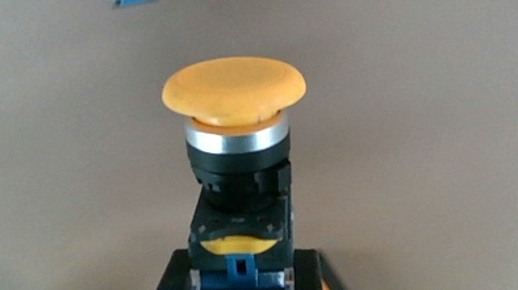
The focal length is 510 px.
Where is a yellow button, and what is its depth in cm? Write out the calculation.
Location: (234, 91)
Edge pixels: (162, 92), (305, 92)
Size in pixels = 305 − 162 = 143 px
Actual size ≈ 4.0 cm
Distance from the camera = focal length × actual size / size in pixels = 510 × 4.0 / 143 = 14.3 cm
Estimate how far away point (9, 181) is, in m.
0.444
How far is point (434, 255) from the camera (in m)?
0.428
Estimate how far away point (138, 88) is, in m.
0.378
